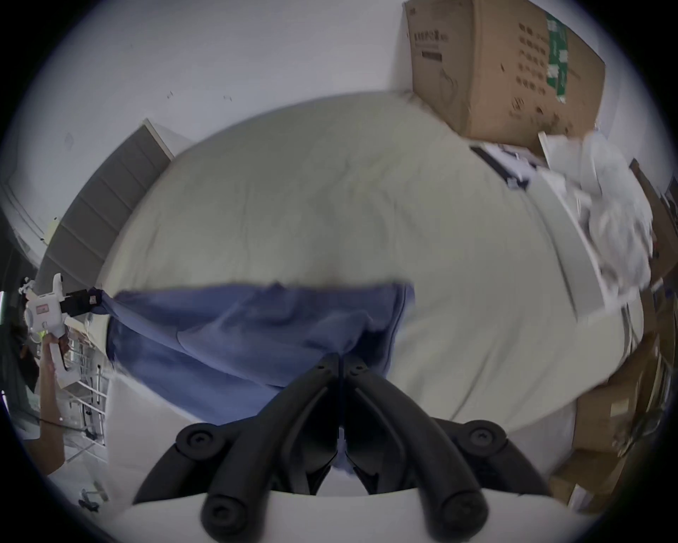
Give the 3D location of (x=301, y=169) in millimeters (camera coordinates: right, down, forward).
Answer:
(-78, -214, 384)

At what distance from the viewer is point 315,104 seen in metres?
0.658

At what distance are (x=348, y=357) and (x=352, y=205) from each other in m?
0.255

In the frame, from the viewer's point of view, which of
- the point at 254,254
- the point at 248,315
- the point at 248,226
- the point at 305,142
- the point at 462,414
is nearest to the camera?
the point at 462,414

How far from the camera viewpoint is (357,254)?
0.860ft

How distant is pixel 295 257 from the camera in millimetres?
276

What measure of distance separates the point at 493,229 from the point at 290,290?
31.1 cm

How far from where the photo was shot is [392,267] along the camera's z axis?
0.803ft

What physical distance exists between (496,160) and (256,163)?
58.3cm

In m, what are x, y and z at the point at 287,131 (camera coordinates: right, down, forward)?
(-0.161, -0.447, 0.527)

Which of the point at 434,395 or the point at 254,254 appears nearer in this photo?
the point at 434,395

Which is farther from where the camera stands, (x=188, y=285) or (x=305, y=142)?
(x=305, y=142)

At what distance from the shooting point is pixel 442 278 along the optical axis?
22.6 centimetres

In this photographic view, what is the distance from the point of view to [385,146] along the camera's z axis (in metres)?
0.382

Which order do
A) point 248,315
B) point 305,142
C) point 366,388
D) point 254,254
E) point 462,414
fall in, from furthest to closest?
point 305,142 → point 254,254 → point 248,315 → point 462,414 → point 366,388

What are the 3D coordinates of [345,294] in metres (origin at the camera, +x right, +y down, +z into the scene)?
(0.008, 0.026, 0.237)

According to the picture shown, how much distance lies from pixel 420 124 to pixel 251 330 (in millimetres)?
620

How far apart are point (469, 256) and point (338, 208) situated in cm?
20.7

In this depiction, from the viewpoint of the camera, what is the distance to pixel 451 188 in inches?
11.56

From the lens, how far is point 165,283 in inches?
12.15

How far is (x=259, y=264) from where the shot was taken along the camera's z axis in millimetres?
281

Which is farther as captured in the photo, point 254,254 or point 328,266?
point 254,254

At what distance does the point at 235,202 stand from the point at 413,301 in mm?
388
